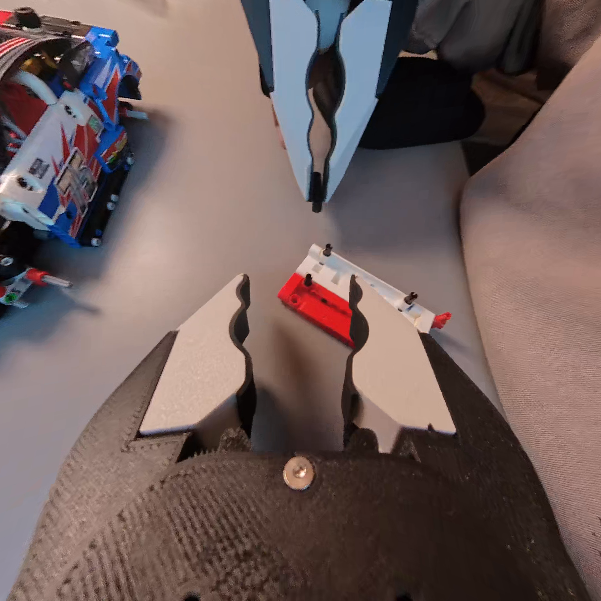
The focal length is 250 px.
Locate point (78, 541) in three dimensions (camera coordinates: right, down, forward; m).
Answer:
(-0.039, 0.042, 0.044)

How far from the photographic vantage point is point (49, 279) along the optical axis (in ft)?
0.477

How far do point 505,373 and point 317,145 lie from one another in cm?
24.4

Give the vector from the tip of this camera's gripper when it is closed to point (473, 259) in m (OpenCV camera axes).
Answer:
(0.131, -0.017, 0.038)

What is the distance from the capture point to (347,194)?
0.739ft

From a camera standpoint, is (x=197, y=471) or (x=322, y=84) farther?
(x=322, y=84)

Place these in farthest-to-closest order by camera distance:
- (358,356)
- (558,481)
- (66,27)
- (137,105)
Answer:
(137,105) > (66,27) > (558,481) > (358,356)

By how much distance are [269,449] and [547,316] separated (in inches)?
7.02

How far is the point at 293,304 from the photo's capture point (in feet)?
0.556

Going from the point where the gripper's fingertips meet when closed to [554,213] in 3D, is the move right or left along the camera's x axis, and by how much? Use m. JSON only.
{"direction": "right", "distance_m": 0.160}

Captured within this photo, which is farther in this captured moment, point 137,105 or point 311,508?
point 137,105

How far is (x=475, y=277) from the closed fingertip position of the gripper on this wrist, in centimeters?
13.4

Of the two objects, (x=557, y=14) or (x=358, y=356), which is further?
(x=557, y=14)

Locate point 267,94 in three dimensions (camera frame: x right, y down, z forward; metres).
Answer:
(-0.034, -0.210, 0.257)

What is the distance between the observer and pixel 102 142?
0.184m

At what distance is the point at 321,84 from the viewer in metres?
0.247

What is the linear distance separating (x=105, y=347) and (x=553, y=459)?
256mm

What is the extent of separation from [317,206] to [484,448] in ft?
0.521

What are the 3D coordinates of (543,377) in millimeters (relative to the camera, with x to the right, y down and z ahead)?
(136, 44, 142)

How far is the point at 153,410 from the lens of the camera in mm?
65

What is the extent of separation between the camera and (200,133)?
234mm

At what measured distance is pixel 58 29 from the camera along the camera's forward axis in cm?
19.1

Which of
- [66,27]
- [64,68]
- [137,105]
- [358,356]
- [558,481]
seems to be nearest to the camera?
[358,356]

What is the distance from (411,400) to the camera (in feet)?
0.224

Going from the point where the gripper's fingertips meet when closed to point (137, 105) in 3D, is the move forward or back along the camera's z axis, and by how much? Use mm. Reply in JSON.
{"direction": "forward", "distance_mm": 86}

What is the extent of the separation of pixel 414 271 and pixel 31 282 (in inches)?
10.04

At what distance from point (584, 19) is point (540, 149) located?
0.461 feet
